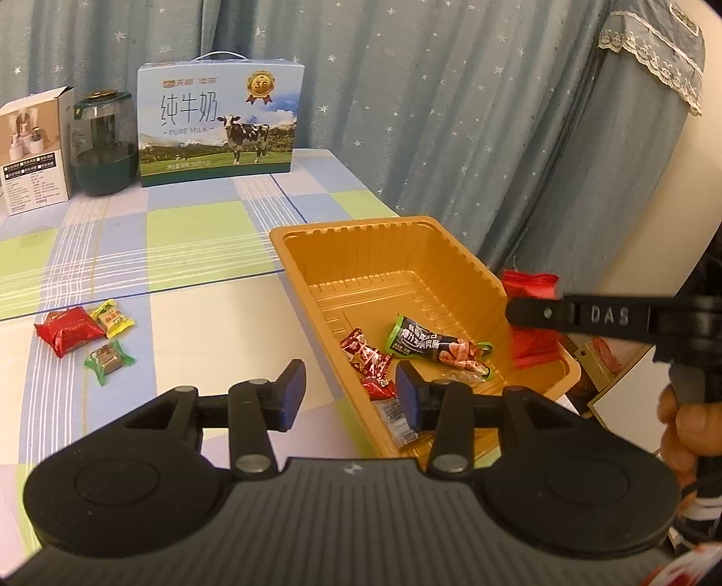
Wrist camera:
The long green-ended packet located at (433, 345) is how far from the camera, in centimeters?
31.1
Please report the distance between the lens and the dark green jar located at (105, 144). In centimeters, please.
39.1
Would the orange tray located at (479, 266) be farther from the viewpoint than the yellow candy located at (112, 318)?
yes
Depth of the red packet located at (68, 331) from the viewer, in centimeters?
22.2
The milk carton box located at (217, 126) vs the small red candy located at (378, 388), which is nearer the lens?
small red candy
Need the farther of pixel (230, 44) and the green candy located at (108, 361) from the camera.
pixel (230, 44)
